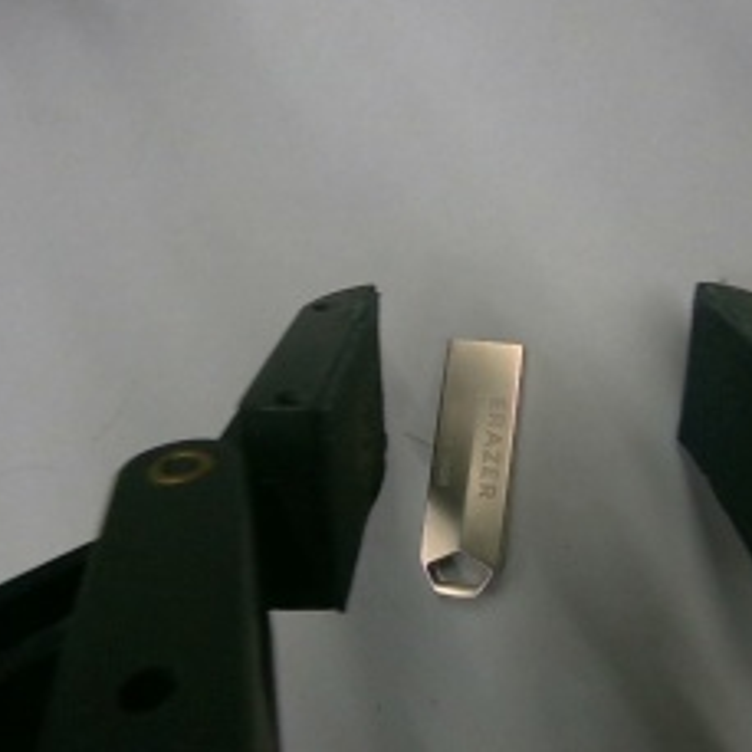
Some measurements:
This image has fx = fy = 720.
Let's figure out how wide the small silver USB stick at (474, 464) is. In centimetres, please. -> 1.2 centimetres
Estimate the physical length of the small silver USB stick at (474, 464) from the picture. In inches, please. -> 1.5 inches
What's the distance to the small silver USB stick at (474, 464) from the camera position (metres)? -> 0.110 metres
